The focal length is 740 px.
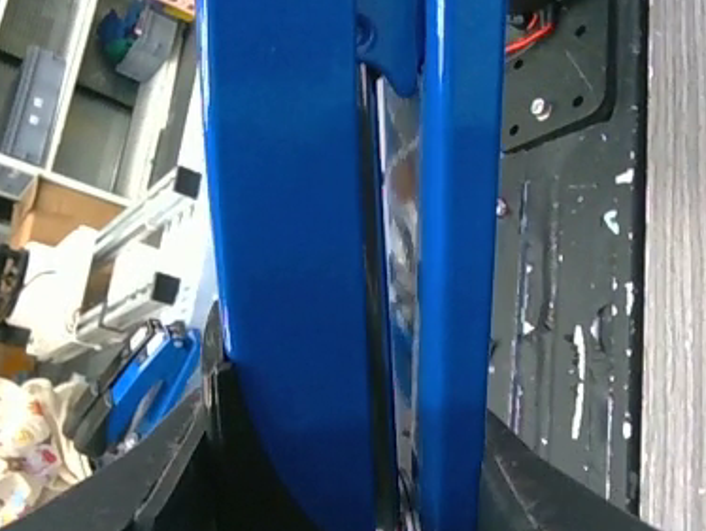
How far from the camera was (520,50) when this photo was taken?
405mm

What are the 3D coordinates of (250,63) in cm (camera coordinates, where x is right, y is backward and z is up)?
(-1.2, -8.8, 2.3)

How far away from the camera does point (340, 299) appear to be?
9.9cm

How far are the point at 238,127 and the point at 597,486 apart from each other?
0.069 m

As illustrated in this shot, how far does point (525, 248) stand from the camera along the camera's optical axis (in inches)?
14.56

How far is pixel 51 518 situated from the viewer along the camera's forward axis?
86mm

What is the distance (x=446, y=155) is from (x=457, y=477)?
47mm

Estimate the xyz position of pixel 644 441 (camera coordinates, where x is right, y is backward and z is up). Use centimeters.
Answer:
(11.5, -28.6, -6.9)

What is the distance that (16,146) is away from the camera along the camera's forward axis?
3.701m

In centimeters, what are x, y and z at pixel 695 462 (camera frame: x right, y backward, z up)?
(12.6, -26.6, -7.2)

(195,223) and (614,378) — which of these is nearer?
(614,378)

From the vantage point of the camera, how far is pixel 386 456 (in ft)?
0.390

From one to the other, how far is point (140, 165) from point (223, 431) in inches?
162.64

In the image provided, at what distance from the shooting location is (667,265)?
0.304 m

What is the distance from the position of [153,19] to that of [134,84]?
0.366 m

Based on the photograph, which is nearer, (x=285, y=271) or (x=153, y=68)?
(x=285, y=271)

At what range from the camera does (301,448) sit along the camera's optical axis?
0.366ft

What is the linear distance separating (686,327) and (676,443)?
0.148 feet

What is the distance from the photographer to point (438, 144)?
89 millimetres

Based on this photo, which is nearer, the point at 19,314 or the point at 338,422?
the point at 338,422

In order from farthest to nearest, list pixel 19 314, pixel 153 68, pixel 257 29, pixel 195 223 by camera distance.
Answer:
pixel 153 68
pixel 19 314
pixel 195 223
pixel 257 29

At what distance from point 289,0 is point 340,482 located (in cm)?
6.9

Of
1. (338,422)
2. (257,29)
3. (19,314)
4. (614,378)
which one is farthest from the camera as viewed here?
(19,314)
